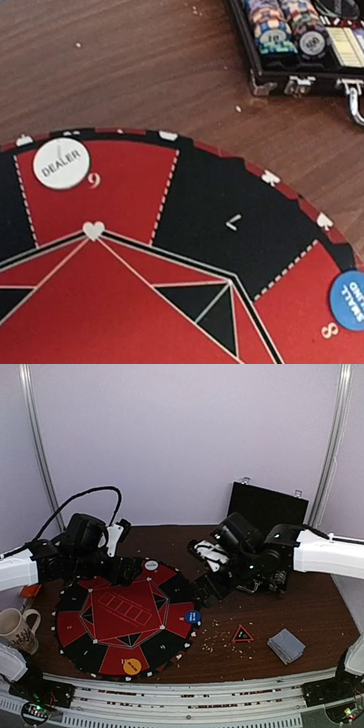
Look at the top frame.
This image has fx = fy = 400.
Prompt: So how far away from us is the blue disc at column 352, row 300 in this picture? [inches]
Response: about 11.4 in

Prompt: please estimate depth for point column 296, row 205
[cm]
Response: about 32.7 cm

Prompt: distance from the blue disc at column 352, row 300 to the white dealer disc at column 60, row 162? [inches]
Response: about 10.4 in

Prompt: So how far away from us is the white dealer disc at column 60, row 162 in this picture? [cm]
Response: about 32.0 cm

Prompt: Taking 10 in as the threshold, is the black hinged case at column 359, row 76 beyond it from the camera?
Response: yes

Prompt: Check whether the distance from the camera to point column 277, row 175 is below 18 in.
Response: yes

